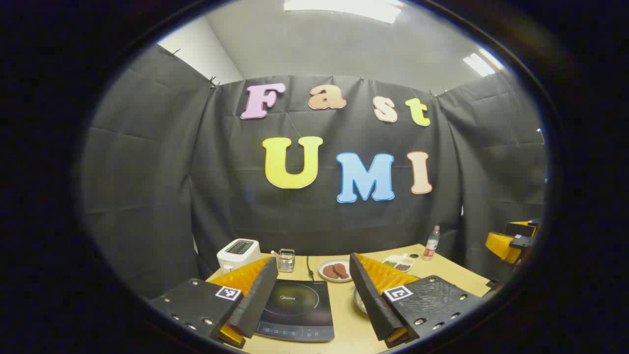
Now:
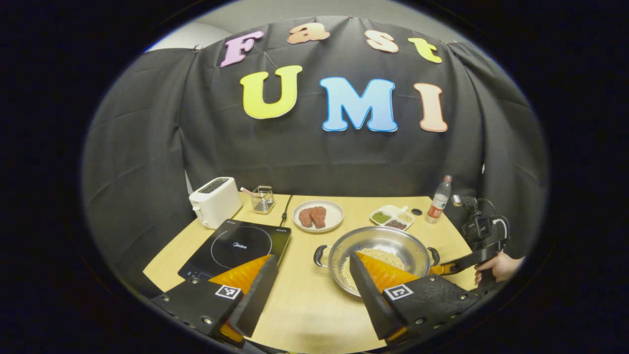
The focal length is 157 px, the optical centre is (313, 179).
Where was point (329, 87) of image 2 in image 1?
[344, 162]
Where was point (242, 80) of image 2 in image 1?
[264, 142]
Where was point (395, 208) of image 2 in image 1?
[397, 256]
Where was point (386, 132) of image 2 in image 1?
[386, 200]
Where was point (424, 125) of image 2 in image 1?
[414, 189]
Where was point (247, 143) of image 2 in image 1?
[266, 208]
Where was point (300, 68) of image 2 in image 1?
[320, 140]
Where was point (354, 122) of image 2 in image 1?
[362, 194]
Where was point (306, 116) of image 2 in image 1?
[322, 188]
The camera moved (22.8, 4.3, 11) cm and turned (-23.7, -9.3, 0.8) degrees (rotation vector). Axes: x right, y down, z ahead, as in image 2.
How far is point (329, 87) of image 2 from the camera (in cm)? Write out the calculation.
In image 1: (344, 162)
Lens distortion: too large to triangulate
Estimated depth: about 61.6 cm
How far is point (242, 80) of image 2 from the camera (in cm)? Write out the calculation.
In image 1: (264, 142)
Lens distortion: too large to triangulate
Estimated depth: about 62.7 cm
